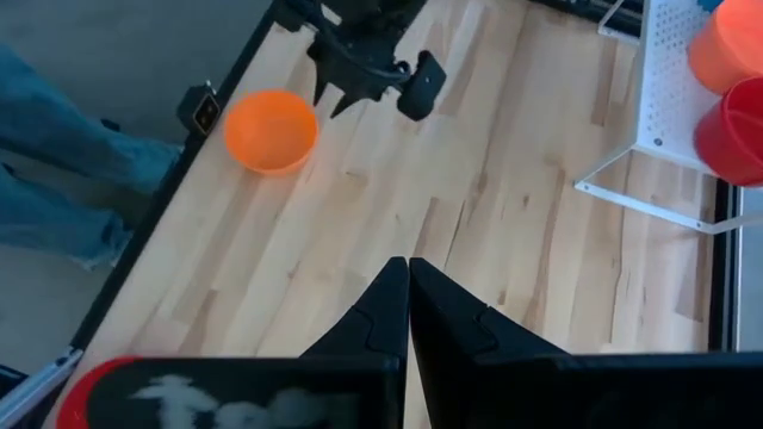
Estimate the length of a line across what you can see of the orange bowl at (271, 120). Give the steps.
Real size ~ 11.7 cm
Edges: (224, 132), (317, 132)
Apparent size = 317 - 224 = 93 px
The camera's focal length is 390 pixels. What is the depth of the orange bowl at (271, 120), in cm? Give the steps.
Distance = focal length * real size / apparent size = 390 * 11.7 / 93 = 49.1 cm
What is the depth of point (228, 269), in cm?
47.9
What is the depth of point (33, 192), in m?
0.940
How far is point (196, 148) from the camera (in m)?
0.524
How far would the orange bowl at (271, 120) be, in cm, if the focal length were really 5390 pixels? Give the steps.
Distance = focal length * real size / apparent size = 5390 * 11.7 / 93 = 678.1 cm
